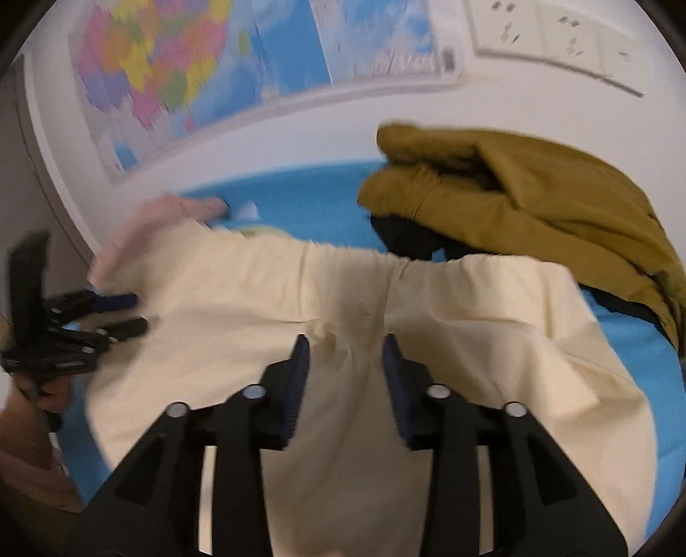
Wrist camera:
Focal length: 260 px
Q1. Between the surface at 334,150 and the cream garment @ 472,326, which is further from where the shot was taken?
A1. the surface at 334,150

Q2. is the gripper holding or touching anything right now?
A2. The near gripper's jaws are at the cream fabric and look to be pinching or touching it.

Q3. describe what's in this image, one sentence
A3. Black gripper jaws are at a large piece of cream fabric over a blue surface, with olive and pink cloth behind, a second gripper at the left, and a colorful map and outlet plates on the white wall.

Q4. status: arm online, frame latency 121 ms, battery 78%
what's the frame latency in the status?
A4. 121 ms

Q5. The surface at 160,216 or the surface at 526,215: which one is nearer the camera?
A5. The closer one is the surface at 526,215.

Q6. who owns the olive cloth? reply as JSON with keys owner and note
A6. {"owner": null, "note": "can't tell who owns it from a photo"}

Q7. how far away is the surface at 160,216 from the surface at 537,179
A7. Around 568 mm, point to point.

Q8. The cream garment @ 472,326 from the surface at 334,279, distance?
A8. Close to 95 mm.

